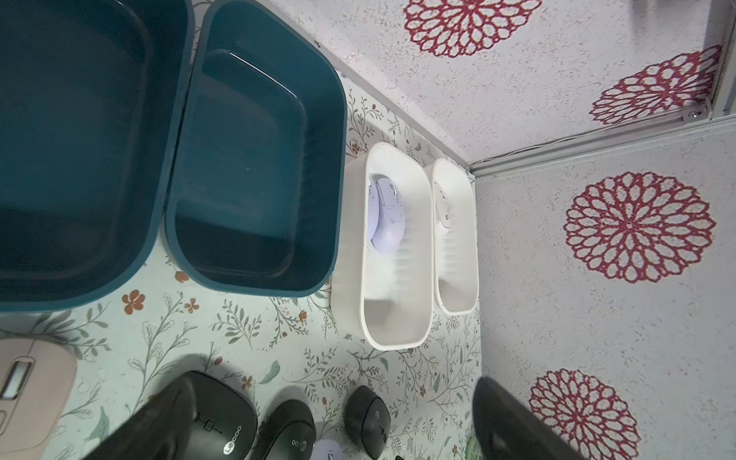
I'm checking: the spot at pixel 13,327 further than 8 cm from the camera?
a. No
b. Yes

b. Yes

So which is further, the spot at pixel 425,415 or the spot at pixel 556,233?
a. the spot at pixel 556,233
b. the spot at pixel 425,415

a. the spot at pixel 556,233

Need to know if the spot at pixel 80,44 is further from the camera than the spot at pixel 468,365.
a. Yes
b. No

b. No

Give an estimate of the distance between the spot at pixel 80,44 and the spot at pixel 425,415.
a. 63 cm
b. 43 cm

a. 63 cm

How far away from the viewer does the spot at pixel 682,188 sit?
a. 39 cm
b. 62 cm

b. 62 cm

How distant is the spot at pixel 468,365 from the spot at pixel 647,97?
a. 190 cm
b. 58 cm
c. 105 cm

b. 58 cm

